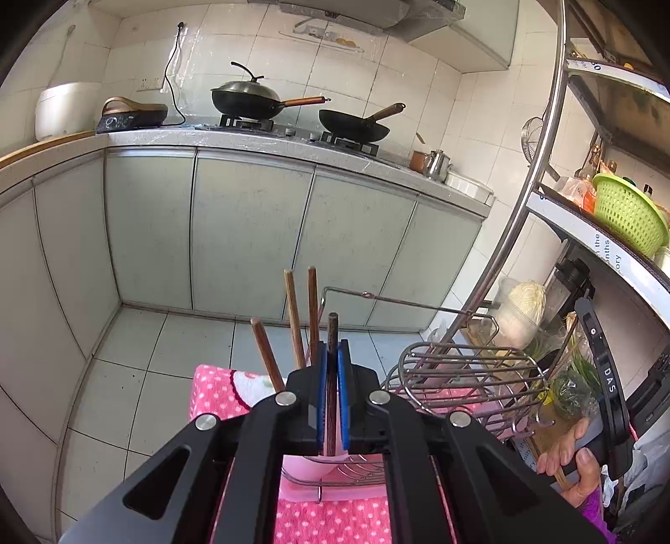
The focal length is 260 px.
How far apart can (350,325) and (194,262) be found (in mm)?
753

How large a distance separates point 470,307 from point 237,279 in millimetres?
809

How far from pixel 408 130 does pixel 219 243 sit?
1.172m

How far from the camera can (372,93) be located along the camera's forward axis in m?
1.089

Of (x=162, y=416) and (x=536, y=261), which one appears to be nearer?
(x=162, y=416)

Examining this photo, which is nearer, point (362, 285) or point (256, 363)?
point (256, 363)

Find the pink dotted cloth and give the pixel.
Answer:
[209,389]

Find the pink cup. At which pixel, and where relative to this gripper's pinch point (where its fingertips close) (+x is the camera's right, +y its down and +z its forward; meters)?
(302, 463), offset (-0.025, 0.115, 0.047)

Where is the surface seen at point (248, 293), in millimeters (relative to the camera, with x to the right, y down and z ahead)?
(-340, 36, 1002)

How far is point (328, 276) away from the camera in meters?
1.024

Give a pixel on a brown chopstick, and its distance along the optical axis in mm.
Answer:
[332, 334], 120 mm

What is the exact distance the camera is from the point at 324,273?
1.015 m

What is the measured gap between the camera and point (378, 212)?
0.904 meters

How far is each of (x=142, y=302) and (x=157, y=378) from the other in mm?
384

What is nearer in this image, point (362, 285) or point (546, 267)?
point (546, 267)

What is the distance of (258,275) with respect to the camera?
0.961 m

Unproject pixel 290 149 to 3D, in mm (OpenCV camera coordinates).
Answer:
(-129, -417, 714)

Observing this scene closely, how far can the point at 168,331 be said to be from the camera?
0.924 metres

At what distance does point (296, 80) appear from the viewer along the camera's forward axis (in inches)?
39.15

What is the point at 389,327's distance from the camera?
127.9 cm

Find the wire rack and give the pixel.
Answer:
(465,376)
